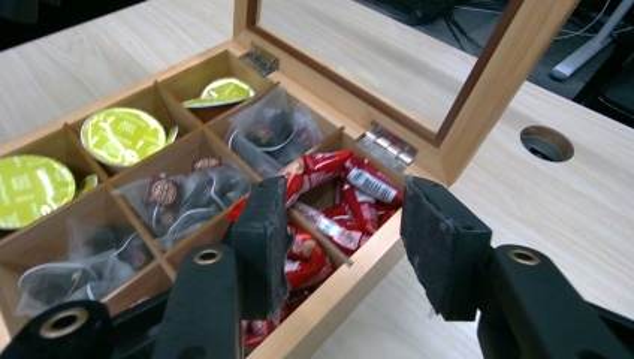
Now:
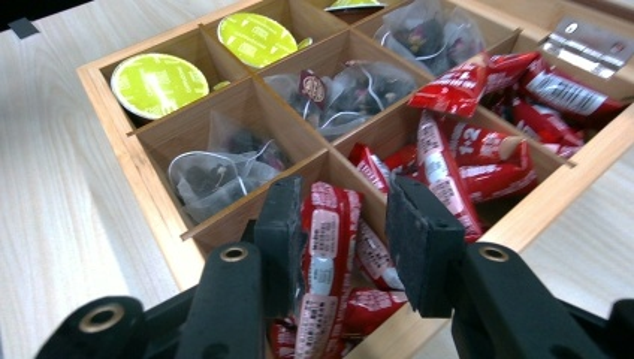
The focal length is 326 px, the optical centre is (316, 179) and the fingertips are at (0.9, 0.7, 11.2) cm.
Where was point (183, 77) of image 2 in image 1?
[46, 178]
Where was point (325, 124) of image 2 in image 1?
[174, 225]
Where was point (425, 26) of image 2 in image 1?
[273, 120]
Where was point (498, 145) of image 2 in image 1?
[301, 247]
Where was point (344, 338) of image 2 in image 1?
out of view
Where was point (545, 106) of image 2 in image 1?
[363, 193]
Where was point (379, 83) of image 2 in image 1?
[221, 183]
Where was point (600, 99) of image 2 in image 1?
[393, 192]
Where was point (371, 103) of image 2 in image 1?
[216, 202]
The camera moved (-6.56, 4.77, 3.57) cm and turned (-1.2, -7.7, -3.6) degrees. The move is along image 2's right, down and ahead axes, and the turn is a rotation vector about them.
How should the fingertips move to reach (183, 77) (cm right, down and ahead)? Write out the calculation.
Same point in image 1: (46, 178)
Lens distortion: small
With the camera's turn undone = (46, 178) rotated by (1.2, 7.7, 3.6) degrees = (113, 157)
Parallax in y = 157 - 77 = 80 px
Pixels from centre = 157 - 179 = -22 px
Depth = (focal length · move down - pixels from centre · move ahead) / parallax = (326 · 4.77 - (-22) · 3.57) / 80 = (1555.02 - (-78.54)) / 80 = 1633.56 / 80 = 20.4 cm
Right of the camera = (x - centre x) · depth / focal length = (183 - 316) · 20.4 / 326 = -8.3 cm
Down from the camera = (y - centre y) · depth / focal length = (77 - 179) · 20.4 / 326 = -6.4 cm
Offset = (right, down, depth) - fingertips = (-8.3, -6.4, 20.4) - (0.9, 0.7, 11.2) = (-9.2, -7.1, 9.2) cm
Is that point where the fingertips would close? no
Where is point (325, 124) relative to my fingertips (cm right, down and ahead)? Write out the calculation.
Same point in image 1: (174, 225)
Lens distortion: small
With the camera's turn undone = (174, 225) rotated by (1.2, 7.7, 3.6) degrees = (222, 209)
Parallax in x = 222 - 325 = -103 px
Pixels from centre = 222 - 316 = -94 px
Depth = (focal length · move right - pixels from centre · move ahead) / parallax = (326 · (-6.56) - (-94) · 3.57) / (-103) = (-2138.56 - (-335.58)) / (-103) = -1802.98 / (-103) = 17.5 cm
Right of the camera = (x - centre x) · depth / focal length = (325 - 316) · 17.5 / 326 = 0.5 cm
Down from the camera = (y - centre y) · depth / focal length = (124 - 179) · 17.5 / 326 = -3.0 cm
Offset = (right, down, depth) - fingertips = (0.5, -3.0, 17.5) - (0.9, 0.7, 11.2) = (-0.4, -3.7, 6.3) cm
Is that point where the fingertips would close? no
